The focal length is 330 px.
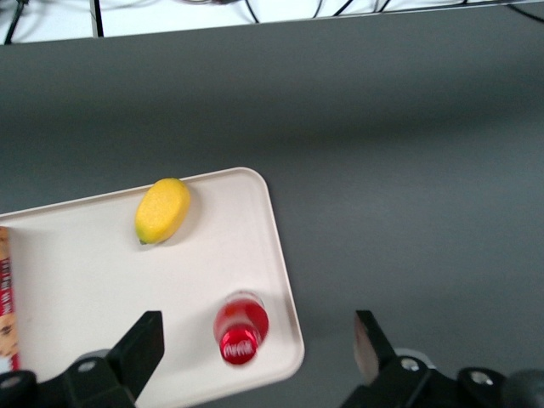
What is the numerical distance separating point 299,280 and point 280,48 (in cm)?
33.2

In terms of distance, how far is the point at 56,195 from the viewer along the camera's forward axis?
41.0 cm

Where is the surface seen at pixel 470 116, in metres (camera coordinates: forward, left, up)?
(0.491, -0.294, 0.133)

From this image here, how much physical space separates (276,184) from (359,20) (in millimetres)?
291

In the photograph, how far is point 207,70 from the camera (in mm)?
460

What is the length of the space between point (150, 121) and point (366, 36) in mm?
343

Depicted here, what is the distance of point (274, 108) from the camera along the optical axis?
1.513ft

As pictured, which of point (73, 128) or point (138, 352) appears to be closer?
point (138, 352)

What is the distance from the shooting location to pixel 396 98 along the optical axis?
48.3 cm

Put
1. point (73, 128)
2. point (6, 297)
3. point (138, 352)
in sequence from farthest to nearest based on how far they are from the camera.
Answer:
point (73, 128)
point (6, 297)
point (138, 352)

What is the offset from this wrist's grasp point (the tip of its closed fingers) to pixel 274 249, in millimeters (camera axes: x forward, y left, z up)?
(272, -7, -5)

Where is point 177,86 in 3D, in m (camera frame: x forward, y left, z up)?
(0.452, 0.137, 0.164)

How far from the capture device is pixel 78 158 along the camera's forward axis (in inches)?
16.58

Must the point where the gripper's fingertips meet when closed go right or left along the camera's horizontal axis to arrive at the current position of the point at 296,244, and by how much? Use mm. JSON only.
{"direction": "right", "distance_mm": 36}

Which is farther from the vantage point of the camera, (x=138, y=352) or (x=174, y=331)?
(x=174, y=331)

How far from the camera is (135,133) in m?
0.435

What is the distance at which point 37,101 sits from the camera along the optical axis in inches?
16.86

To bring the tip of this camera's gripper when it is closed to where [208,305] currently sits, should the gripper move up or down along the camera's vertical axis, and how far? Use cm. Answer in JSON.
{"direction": "down", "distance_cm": 7.2}

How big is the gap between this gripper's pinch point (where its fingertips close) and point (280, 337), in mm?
276

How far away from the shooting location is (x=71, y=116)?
1.410 feet

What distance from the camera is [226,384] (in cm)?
39.0

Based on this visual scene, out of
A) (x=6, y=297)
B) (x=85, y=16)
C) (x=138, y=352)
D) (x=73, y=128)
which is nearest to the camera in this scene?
(x=138, y=352)

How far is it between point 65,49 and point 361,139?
0.429m

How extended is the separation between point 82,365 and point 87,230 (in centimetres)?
35.6

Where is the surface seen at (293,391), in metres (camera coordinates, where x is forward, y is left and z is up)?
(0.396, -0.022, -0.228)

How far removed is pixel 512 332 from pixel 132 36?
0.664 m

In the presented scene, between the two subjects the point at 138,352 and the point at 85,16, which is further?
the point at 85,16
